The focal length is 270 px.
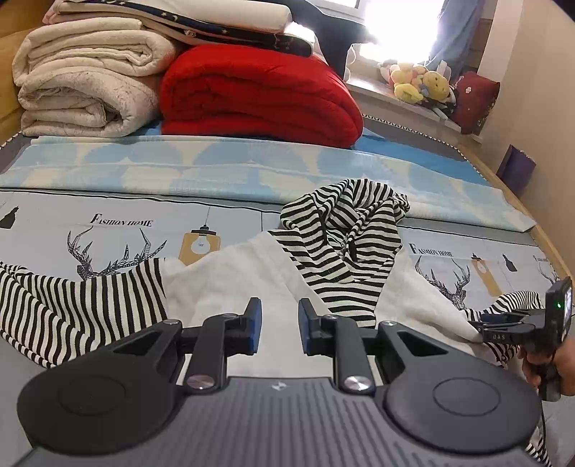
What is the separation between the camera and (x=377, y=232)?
0.46m

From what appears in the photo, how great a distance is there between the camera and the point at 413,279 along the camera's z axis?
41.9 cm

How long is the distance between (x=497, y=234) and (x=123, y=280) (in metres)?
0.96

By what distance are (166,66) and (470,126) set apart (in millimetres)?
1540

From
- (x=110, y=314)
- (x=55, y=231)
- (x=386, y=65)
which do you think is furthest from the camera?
(x=386, y=65)

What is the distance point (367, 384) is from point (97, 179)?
0.64m

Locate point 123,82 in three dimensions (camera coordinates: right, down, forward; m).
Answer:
(-0.430, -0.437, 0.541)

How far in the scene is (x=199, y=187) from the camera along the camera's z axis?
518mm

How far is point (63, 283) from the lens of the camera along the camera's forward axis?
27.4cm

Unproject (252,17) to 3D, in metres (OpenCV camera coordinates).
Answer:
(-0.083, -0.622, 0.545)

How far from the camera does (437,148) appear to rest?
105.0 centimetres

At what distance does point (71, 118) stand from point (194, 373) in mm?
904

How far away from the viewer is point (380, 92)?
3.493 ft

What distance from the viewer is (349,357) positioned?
7.4 cm

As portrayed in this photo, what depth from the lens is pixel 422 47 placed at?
1476mm

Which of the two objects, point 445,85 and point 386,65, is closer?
point 445,85

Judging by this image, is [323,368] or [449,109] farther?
[449,109]

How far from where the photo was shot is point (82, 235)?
0.39 meters

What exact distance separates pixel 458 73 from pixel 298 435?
212.4 centimetres

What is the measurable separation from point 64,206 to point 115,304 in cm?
31.0

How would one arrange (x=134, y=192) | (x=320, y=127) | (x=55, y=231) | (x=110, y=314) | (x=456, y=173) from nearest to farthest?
(x=110, y=314) < (x=55, y=231) < (x=134, y=192) < (x=320, y=127) < (x=456, y=173)

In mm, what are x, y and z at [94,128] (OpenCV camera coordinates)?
(-552, -336, 597)

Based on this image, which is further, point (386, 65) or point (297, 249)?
point (386, 65)
